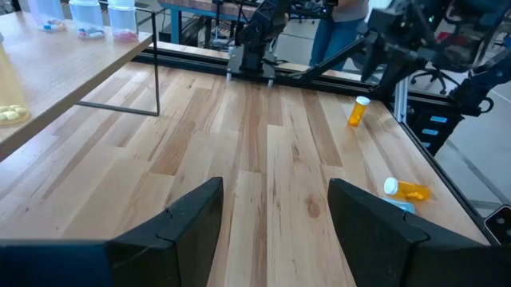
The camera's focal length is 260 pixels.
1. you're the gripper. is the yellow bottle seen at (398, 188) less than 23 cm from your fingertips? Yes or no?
no
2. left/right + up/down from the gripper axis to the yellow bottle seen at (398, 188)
20.1 cm to the right, 13.7 cm down
